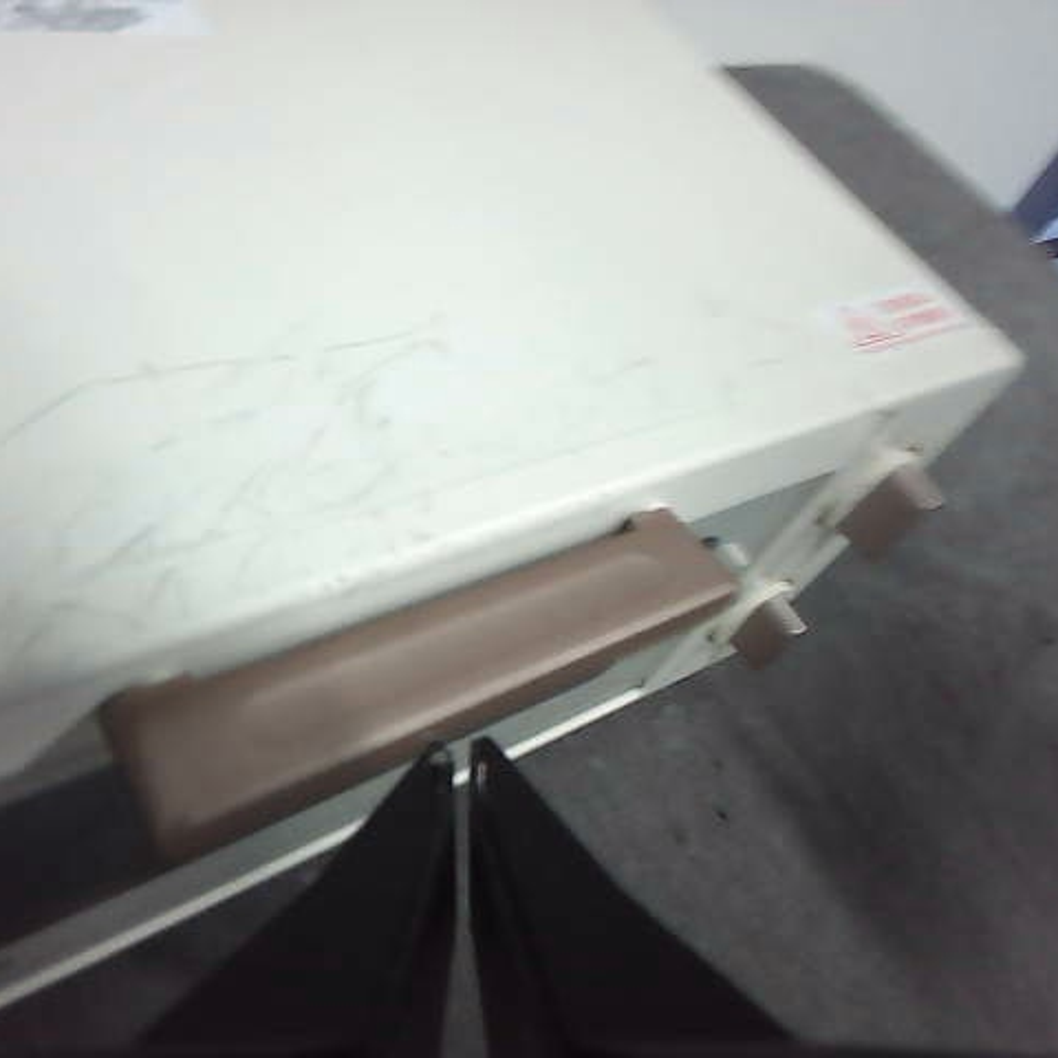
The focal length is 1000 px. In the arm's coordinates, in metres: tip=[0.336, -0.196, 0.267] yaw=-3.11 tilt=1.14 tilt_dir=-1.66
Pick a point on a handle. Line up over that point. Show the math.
Handle: at (424, 675)
Going straight down, the gripper lands at: (409, 847)
Error right in the picture ~ 0.003 m
Error up in the picture ~ 0.040 m
Picture right, in the arm's axes = (cos(yaw), sin(yaw)) = (cos(-3.11), sin(-3.11)) = (-1.000, -0.032)
Picture up, in the arm's axes = (-sin(yaw), cos(yaw)) = (0.032, -1.000)
Move = error right * picture right + error up * picture up = 0.003 * (-1.000, -0.032) + 0.040 * (0.032, -1.000) = (-0.002, -0.040) m
Goal = tip + move = (0.336, -0.196) + (-0.002, -0.040) = (0.334, -0.236) m
Distance to move = sqrt((-0.002)**2 + (-0.040)**2) = 0.040 m
Lined up to begin with (within 0.02 m)? 0.040 >= 0.02, so no
